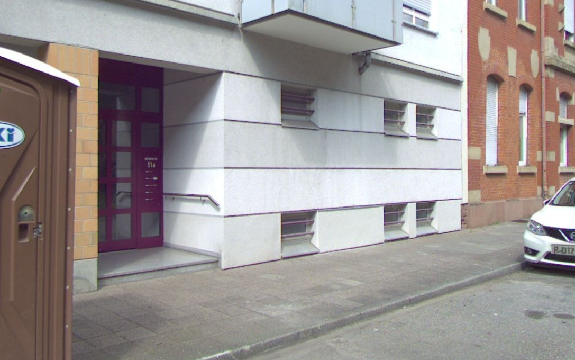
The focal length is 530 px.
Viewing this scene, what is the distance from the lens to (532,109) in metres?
16.7

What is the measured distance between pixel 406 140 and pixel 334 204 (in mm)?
2730

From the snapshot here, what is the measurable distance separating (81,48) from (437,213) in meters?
8.95

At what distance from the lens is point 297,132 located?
8792 millimetres

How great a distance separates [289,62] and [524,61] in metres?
10.0

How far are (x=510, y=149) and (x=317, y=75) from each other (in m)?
8.29

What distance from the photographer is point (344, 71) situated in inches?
382

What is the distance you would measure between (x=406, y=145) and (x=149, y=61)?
245 inches

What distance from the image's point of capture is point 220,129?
7682 millimetres

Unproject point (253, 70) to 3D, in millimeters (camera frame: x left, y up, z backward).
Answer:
(539, 1615, -8005)

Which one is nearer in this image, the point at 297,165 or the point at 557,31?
the point at 297,165

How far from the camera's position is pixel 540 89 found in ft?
55.2

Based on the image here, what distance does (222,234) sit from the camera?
767 cm

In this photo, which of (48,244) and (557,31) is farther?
(557,31)

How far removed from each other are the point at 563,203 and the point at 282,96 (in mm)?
4878

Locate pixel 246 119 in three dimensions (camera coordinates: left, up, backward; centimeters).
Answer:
(63, 89, -791)

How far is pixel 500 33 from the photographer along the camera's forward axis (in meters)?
14.6

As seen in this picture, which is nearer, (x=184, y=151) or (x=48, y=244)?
(x=48, y=244)

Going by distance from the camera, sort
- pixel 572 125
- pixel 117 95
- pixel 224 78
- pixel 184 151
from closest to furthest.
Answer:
pixel 224 78 < pixel 184 151 < pixel 117 95 < pixel 572 125

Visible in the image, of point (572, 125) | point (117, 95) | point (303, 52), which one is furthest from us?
point (572, 125)

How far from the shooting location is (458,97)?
13.0 metres

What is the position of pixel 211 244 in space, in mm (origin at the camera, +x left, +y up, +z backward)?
(1149, -926, -7843)

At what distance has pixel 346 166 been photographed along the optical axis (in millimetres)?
9699
